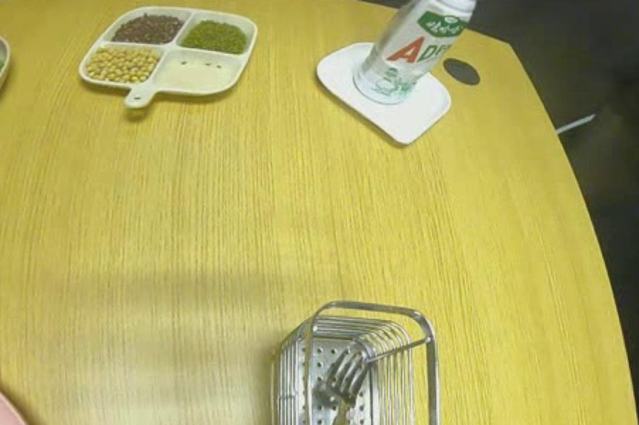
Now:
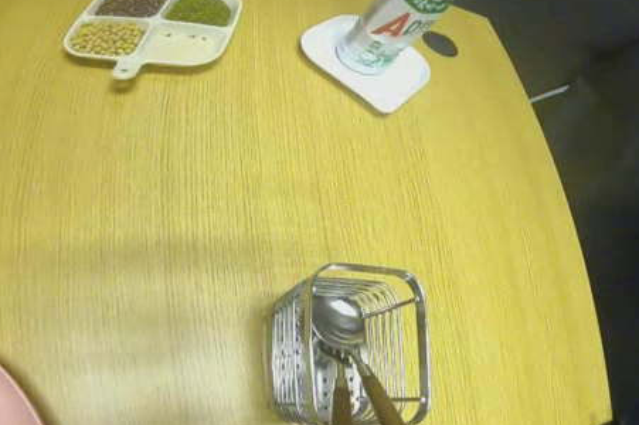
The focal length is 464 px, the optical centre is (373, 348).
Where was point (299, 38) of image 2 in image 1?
[316, 67]
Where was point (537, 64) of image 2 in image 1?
[562, 92]
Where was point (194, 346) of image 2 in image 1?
[200, 381]
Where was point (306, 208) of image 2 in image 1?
[321, 242]
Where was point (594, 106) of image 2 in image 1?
[621, 135]
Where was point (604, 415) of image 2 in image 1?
out of view
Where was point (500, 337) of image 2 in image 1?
[523, 377]
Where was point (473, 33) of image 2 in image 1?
[495, 59]
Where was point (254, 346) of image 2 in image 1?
[261, 384]
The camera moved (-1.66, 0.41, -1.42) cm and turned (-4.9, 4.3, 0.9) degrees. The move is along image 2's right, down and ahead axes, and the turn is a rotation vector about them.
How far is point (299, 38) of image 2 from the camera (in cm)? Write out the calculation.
Same point in image 1: (316, 67)
Lens distortion: too large to triangulate
Depth ≈ 40.4 cm
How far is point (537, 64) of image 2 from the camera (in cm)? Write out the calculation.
Same point in image 1: (562, 92)
Lens distortion: too large to triangulate
Depth ≈ 66.9 cm
